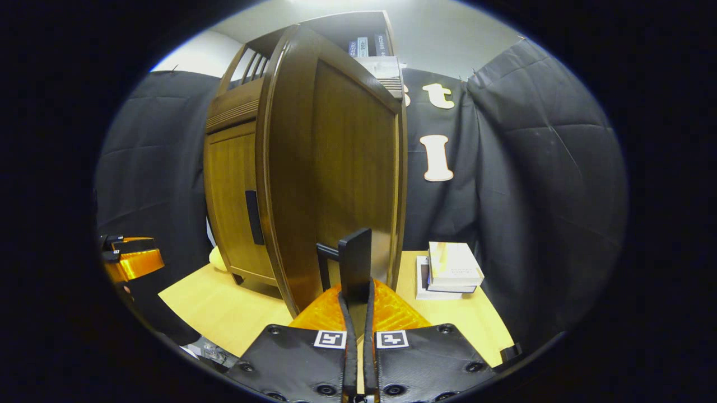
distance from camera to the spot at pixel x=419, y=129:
0.97 m
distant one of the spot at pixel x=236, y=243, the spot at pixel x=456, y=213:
the spot at pixel x=456, y=213
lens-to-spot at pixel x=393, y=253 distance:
0.37 m
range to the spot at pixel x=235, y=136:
0.35 m
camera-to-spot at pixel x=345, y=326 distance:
0.08 m
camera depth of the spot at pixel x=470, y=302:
0.42 m
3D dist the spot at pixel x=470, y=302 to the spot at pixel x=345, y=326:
0.58 m
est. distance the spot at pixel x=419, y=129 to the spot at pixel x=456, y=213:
0.63 m
